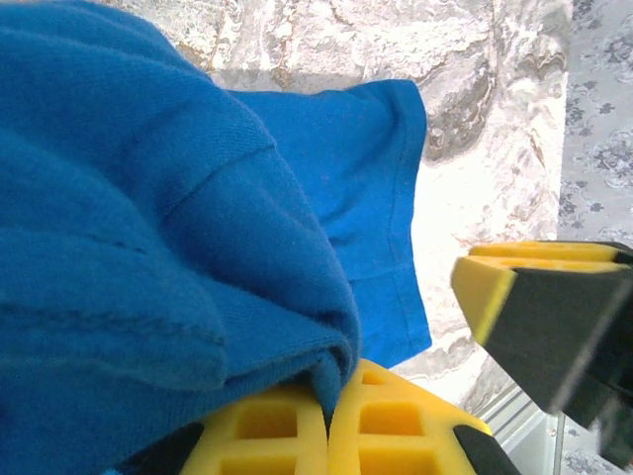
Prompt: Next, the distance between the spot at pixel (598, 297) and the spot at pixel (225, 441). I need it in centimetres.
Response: 13.1 centimetres

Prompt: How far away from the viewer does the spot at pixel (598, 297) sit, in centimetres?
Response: 13.0 centimetres

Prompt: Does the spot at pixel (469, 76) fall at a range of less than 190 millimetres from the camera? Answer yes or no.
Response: no

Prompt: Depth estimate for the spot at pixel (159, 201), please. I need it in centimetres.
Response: 6.9 centimetres

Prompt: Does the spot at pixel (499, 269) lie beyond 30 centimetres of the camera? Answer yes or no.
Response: no

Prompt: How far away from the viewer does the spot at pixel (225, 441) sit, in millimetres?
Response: 59 millimetres

